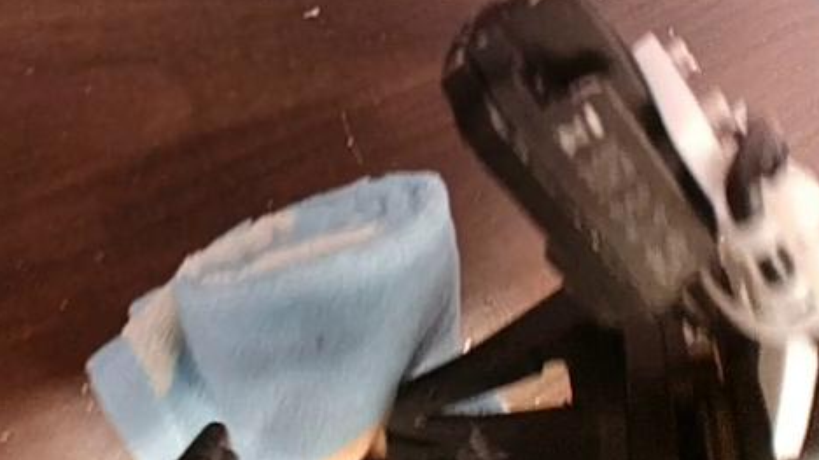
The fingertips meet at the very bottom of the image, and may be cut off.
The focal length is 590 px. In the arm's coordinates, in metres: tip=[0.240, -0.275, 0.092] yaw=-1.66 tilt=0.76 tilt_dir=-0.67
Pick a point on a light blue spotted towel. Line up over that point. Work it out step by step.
Light blue spotted towel: at (284, 333)
Where the gripper would land: (269, 401)
Offset right in the picture ~ 0.003 m
Offset up in the picture ~ 0.017 m
Picture right, in the arm's axes = (cos(yaw), sin(yaw)) = (cos(-1.66), sin(-1.66)) = (-0.089, -0.996)
Picture up, in the arm's axes = (-sin(yaw), cos(yaw)) = (0.996, -0.089)
Move = offset right * picture right + offset up * picture up = 0.003 * (-0.089, -0.996) + 0.017 * (0.996, -0.089) = (0.017, -0.005) m
New position = tip + move = (0.240, -0.275) + (0.017, -0.005) = (0.257, -0.280) m
Distance to move = sqrt(0.017**2 + (-0.005)**2) = 0.018 m
Lined up before moving (within 0.02 m)? 0.018 < 0.02, so yes
